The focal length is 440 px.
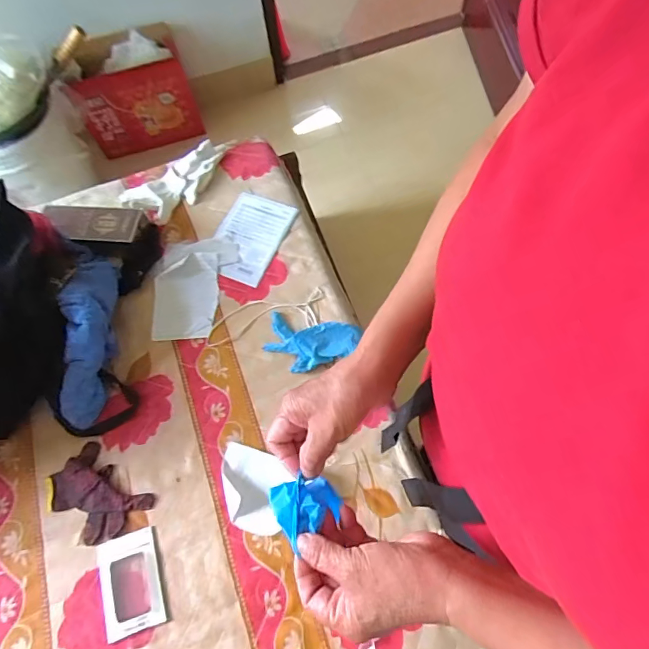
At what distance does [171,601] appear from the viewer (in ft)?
2.248

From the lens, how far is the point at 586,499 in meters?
0.161

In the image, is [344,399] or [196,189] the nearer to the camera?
[344,399]

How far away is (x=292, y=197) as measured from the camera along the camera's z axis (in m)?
0.990

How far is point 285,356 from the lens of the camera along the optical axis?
0.837 m

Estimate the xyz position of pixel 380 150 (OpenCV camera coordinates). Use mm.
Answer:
(214, -662, 1695)

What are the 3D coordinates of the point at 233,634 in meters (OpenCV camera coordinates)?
(-0.136, 0.463, 0.663)

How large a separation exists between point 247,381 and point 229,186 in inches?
18.68

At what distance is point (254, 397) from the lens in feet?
2.662

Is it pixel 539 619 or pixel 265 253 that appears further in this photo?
pixel 265 253

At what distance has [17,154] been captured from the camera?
50.25 inches

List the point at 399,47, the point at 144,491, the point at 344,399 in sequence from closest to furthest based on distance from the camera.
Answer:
the point at 344,399 → the point at 144,491 → the point at 399,47

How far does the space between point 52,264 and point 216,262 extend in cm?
29.9

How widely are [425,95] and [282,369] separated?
4.756ft

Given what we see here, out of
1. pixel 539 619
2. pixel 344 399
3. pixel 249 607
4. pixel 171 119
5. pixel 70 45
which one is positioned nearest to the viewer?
pixel 539 619

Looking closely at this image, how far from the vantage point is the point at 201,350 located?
0.860m

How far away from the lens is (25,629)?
67.9cm

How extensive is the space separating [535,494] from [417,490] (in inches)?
12.28

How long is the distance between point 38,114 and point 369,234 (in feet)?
3.602

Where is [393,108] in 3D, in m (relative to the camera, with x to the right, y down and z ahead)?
(0.272, -0.849, 1.746)

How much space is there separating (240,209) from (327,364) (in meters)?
0.412

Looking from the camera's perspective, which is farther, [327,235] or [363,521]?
[327,235]

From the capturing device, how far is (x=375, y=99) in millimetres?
1768
